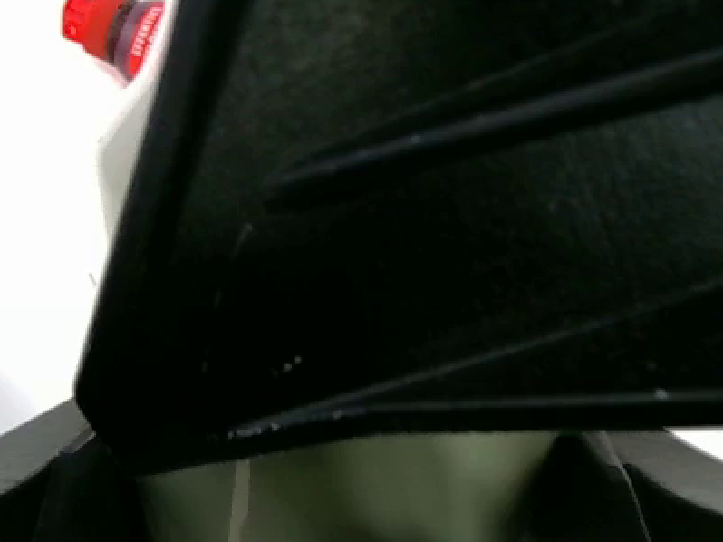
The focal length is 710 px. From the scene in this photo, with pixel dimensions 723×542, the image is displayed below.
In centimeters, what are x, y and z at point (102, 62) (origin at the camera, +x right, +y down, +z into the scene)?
(-12.5, -10.0, 33.7)

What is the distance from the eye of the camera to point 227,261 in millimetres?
61

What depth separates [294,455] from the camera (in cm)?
8.7

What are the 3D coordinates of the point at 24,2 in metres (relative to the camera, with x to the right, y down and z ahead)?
(-0.163, -0.129, 0.336)

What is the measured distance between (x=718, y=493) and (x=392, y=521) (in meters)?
0.039

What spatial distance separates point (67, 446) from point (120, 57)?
0.250m

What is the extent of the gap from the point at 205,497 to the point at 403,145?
6.3 cm

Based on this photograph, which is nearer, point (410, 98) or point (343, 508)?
point (410, 98)

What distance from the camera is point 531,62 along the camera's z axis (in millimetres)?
49

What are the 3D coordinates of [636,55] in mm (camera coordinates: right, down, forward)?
(18, -14, 47)

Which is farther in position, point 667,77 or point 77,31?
point 77,31

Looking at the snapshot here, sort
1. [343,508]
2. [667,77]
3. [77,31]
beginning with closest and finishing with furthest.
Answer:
[667,77] → [343,508] → [77,31]

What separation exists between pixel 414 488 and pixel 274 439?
30 mm

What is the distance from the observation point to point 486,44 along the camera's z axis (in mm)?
49

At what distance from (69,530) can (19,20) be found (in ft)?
1.056

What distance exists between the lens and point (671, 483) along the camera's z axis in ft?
0.248

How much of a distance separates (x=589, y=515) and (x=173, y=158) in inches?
2.72

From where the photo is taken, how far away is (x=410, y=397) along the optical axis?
6.1 cm

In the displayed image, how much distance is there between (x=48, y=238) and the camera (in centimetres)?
33.1

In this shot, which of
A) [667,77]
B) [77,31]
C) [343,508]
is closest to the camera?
[667,77]

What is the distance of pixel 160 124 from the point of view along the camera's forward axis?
0.181ft

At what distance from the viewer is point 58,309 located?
1.080 feet

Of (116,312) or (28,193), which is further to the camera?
(28,193)
